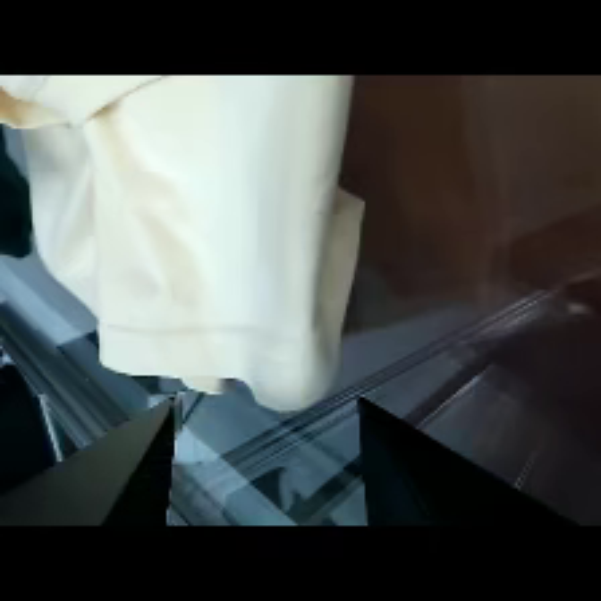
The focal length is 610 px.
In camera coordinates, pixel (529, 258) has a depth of 0.16 meters.
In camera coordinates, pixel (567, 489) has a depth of 0.18 meters.
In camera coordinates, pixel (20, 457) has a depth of 0.61 meters.
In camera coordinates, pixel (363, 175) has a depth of 0.20 meters.
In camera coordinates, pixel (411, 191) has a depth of 0.19 meters.
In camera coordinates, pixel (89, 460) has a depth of 0.14 meters.
